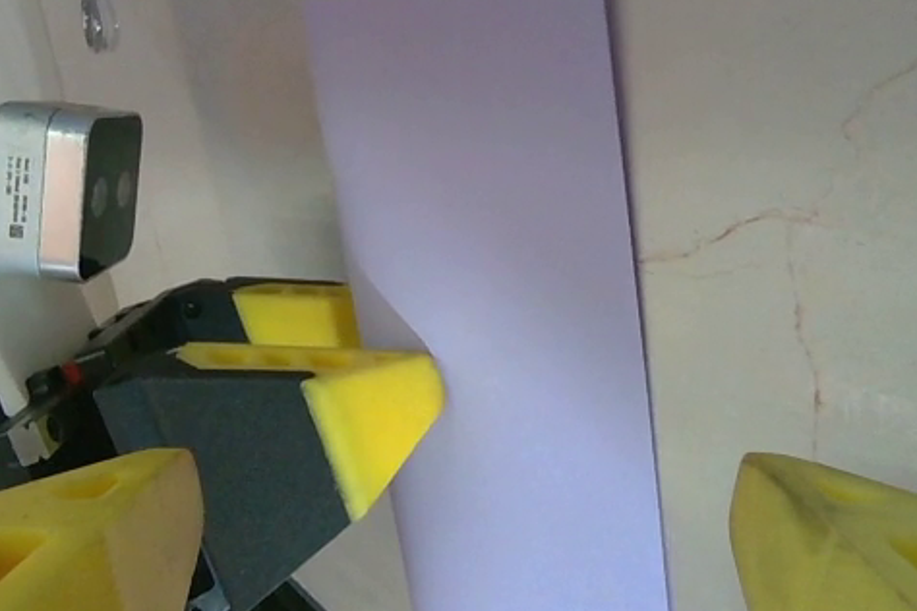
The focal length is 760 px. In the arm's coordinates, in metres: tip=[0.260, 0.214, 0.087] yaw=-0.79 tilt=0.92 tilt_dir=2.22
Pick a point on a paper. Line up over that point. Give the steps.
Paper: pixel (467, 84)
Spot straight below the gripper: (800, 310)
Offset right in the image ≈ -0.097 m
Offset up in the image ≈ 0.026 m
Image right, in the arm's axes = (cos(yaw), sin(yaw)) = (cos(-0.79), sin(-0.79)) = (0.704, -0.710)
Image up, in the arm's axes = (-sin(yaw), cos(yaw)) = (0.710, 0.704)
Move = offset right * image right + offset up * image up = -0.097 * (0.704, -0.710) + 0.026 * (0.710, 0.704) = (-0.050, 0.087) m
Target = tip + move = (0.260, 0.214) + (-0.050, 0.087) = (0.210, 0.301) m
Length of the move = sqrt((-0.050)^2 + 0.087^2) = 0.100 m
Lined up already (within 0.02 m)? 0.100 >= 0.02, so no
